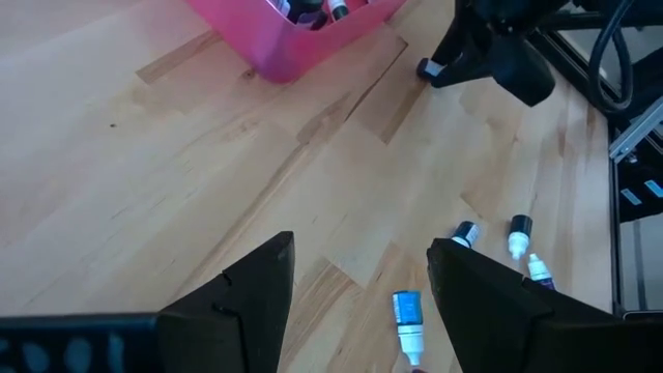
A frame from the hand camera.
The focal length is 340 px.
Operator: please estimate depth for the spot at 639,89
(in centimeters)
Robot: 55.6 centimeters
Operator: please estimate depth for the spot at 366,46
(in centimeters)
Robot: 35.8 centimeters
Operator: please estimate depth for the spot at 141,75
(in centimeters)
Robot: 22.1 centimeters
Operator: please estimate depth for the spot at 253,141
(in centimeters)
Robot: 24.4 centimeters
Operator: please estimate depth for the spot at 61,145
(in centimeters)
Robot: 18.2 centimeters
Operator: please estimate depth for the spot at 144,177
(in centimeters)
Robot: 19.7 centimeters
